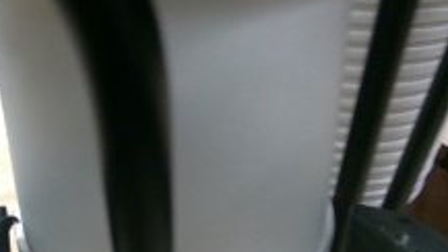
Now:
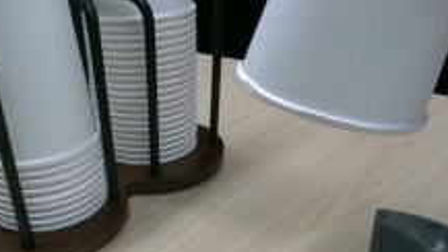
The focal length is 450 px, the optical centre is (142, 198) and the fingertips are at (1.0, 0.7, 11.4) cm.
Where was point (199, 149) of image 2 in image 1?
[436, 182]
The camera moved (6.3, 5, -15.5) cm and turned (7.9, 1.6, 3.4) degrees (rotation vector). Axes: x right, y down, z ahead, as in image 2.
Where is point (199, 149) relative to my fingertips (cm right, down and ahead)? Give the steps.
Same point in image 1: (436, 182)
Lens distortion: small
Without the rotation = (436, 182) rotated by (-7.9, -1.6, -3.4) degrees = (419, 227)
Parallax in x = 419 - 199 = 220 px
Pixels from centre = 419 - 142 = 277 px
Depth = (focal length * move right - pixels from centre * move ahead) / parallax = (450 * 6.3 - 277 * (-15.5)) / 220 = (2835 - (-4293.5)) / 220 = 7128.5 / 220 = 32.4 cm
Right of the camera = (x - centre x) * depth / focal length = (199 - 142) * 32.4 / 450 = 4.1 cm
Down from the camera = (y - centre y) * depth / focal length = (149 - 198) * 32.4 / 450 = -3.5 cm
Offset = (right, down, depth) - fingertips = (4.1, -3.5, 32.4) - (1.0, 0.7, 11.4) = (3.1, -4.2, 21.0) cm
Would the fingertips close on that exact spot? no
